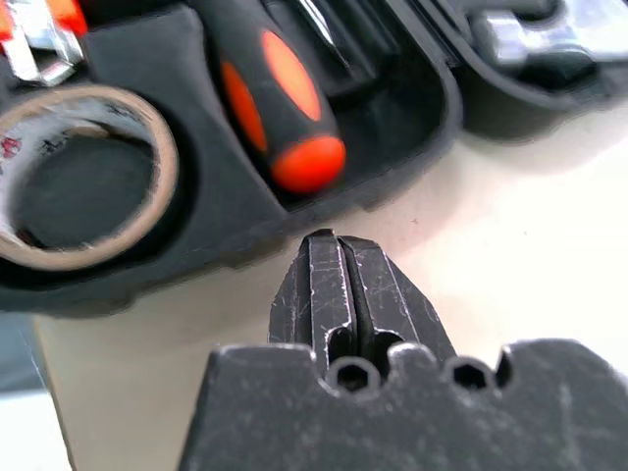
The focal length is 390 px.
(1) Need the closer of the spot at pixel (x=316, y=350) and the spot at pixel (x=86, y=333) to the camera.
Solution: The spot at pixel (x=316, y=350).
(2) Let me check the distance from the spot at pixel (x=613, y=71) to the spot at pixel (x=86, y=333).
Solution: 189 mm.
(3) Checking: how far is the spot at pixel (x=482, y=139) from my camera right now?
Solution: 139 mm.
